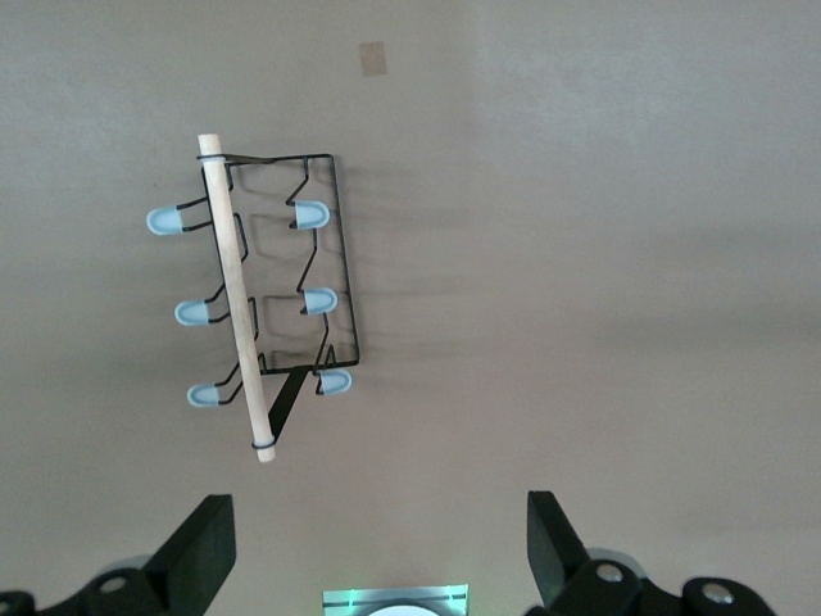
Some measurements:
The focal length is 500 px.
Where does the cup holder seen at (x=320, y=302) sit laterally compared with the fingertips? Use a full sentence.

Seen from the wrist camera, the cup holder seen at (x=320, y=302) is offset from the fingertips by 2.6 in to the left.

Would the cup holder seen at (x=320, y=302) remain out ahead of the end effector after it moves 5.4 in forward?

Yes.

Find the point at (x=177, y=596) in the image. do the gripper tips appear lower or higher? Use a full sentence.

The gripper tips are higher in the image.

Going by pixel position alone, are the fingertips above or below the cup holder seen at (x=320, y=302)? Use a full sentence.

In the camera image, the fingertips are below the cup holder seen at (x=320, y=302).

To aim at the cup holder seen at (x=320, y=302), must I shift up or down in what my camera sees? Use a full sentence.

In the wrist camera image, pointing straight at the cup holder seen at (x=320, y=302) requires the gripper to move up.

